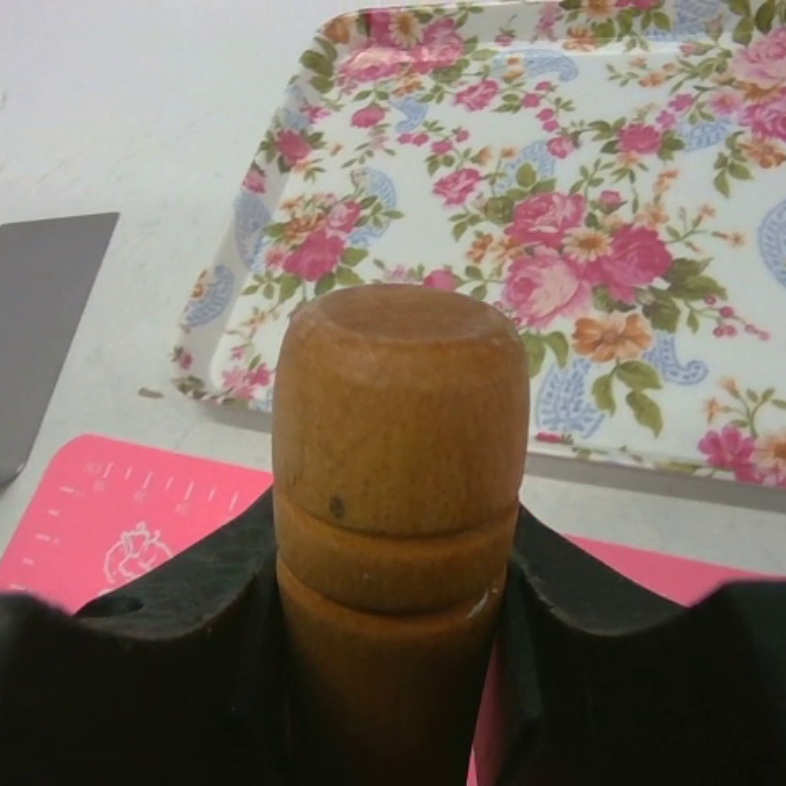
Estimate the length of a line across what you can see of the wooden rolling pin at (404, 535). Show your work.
Real size ~ 2.6 cm
Edge pixels: (275, 535), (511, 535)
Apparent size = 511 - 275 = 236 px
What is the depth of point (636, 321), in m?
0.239
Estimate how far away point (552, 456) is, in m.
0.219
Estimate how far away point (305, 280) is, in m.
0.285
